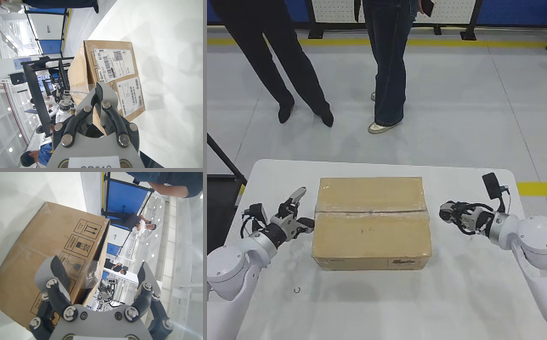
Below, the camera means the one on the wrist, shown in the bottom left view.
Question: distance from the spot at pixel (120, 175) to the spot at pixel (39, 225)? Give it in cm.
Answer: 234.8 centimeters

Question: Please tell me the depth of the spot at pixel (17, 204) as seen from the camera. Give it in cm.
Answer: 13.7 centimeters

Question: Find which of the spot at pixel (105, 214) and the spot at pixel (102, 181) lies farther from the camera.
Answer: the spot at pixel (105, 214)

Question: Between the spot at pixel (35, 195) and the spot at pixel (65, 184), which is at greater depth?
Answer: the spot at pixel (65, 184)

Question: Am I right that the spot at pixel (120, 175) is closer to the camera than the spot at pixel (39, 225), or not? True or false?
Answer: false

